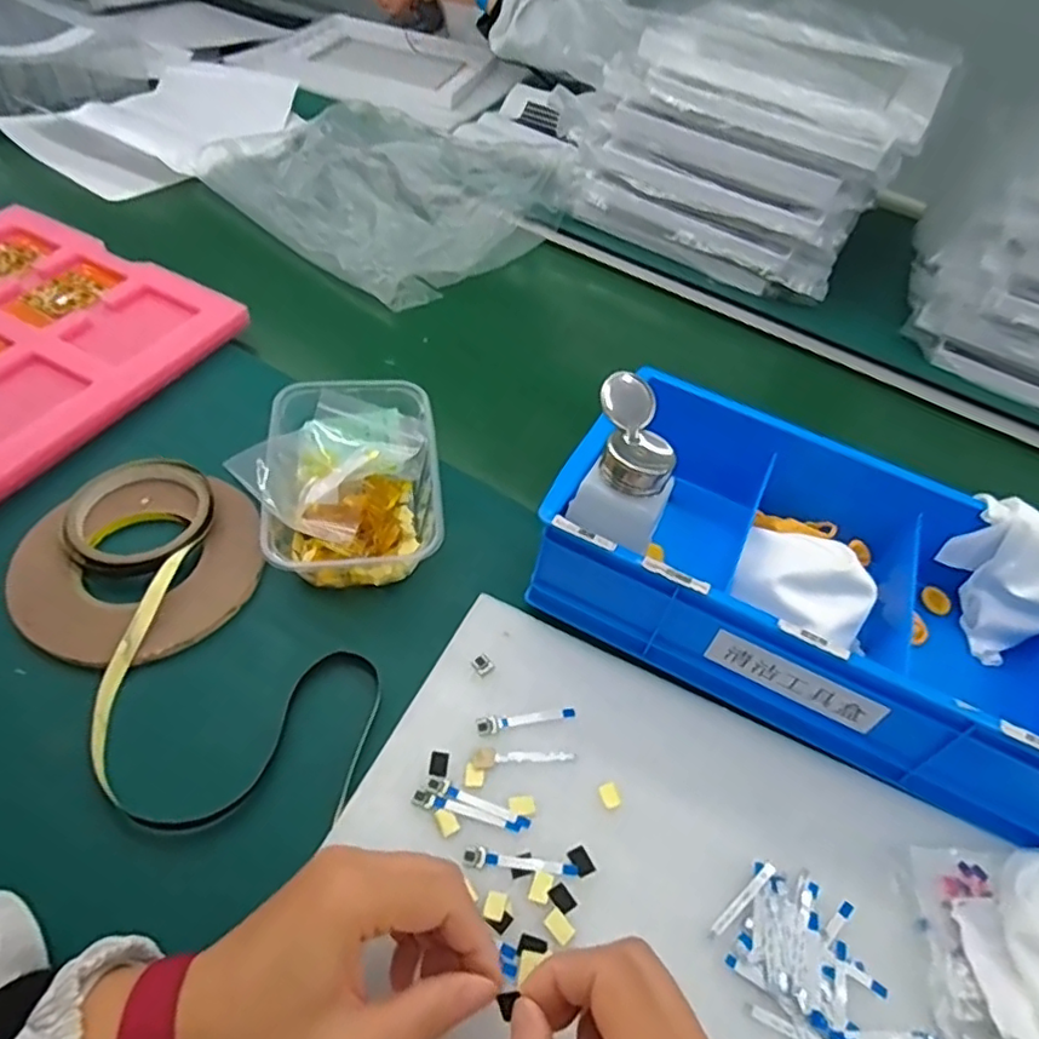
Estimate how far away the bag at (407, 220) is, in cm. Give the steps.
Endpoints: (197, 166), (540, 242)
Actual size ≈ 41.8 cm
Size in pixels = √((540 − 197)² + (242 − 166)²) = 351 px
Focal length ≈ 680 px
Distance from the camera = focal length × actual size / size in pixels = 680 × 41.8 / 351 = 81.0 cm
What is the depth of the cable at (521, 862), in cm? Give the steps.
Endpoints: (463, 857), (577, 867)
Actual size ≈ 6.0 cm
Size in pixels = √((577 − 463)² + (867 − 857)²) = 114 px
Distance from the camera = focal length × actual size / size in pixels = 680 × 6.0 / 114 = 35.8 cm
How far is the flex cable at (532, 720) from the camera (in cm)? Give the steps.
Endpoints: (476, 727), (575, 716)
Actual size ≈ 6.0 cm
Size in pixels = √((575 − 476)² + (727 − 716)²) = 100 px
Distance from the camera = focal length × actual size / size in pixels = 680 × 6.0 / 100 = 40.8 cm
